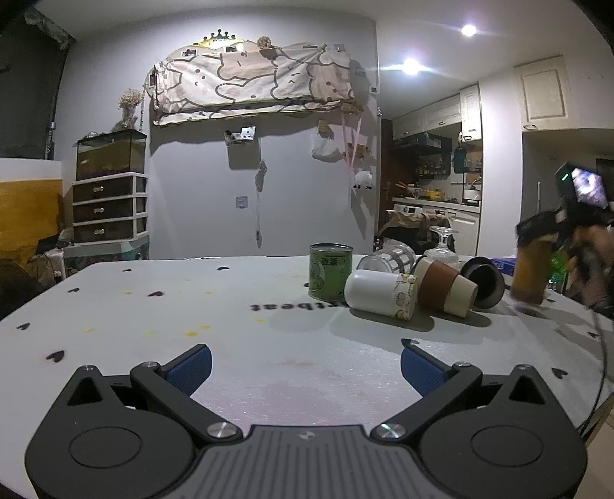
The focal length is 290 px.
I'd like to know which is nearer the camera: the point at x=332, y=289 or the point at x=250, y=369. Tell me briefly.
The point at x=250, y=369 is nearer the lens.
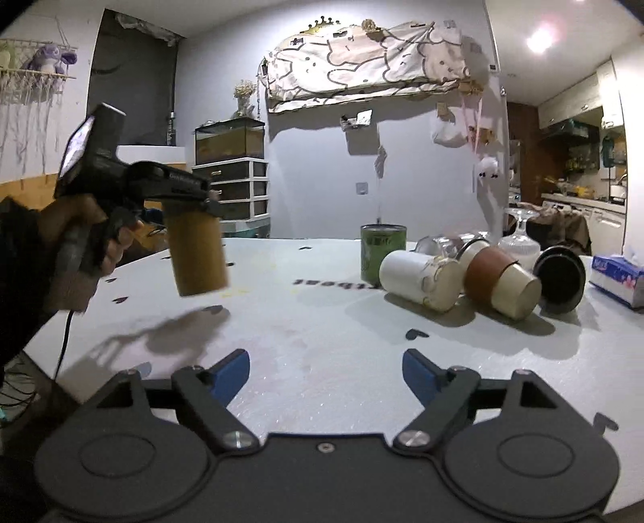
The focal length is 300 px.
I'd like to know which is nearer the camera: the point at x=99, y=128 or the point at x=217, y=419. Tell me briefly.
The point at x=217, y=419 is nearer the lens.
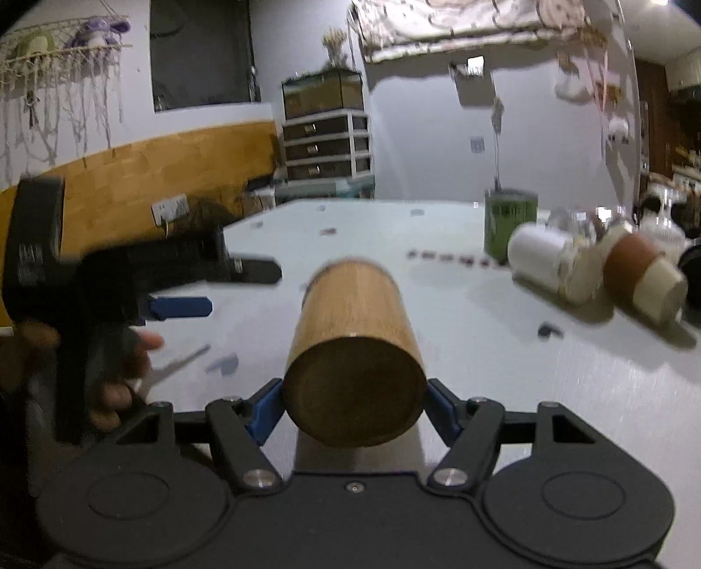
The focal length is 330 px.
I'd like to know which is nearer the camera: the point at x=176, y=175 or the point at x=449, y=314. Tell me briefly.
The point at x=449, y=314 is nearer the lens.
